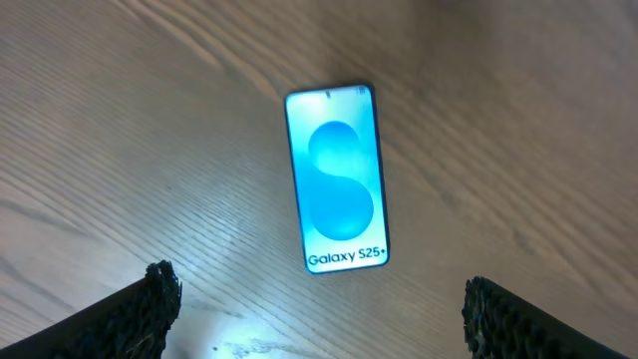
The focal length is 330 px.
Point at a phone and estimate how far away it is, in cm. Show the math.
Position in the image: (331, 114)
Edges: (328, 88), (349, 268)
Size in the image = sqrt((349 - 328)**2 + (268 - 88)**2) = 181 px
True size ~ 15.6 cm
Distance = focal length * true size / size in the image = 330 * 15.6 / 181 = 28.4 cm
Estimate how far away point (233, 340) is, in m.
0.29
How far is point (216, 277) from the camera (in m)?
0.29
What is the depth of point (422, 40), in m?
0.28
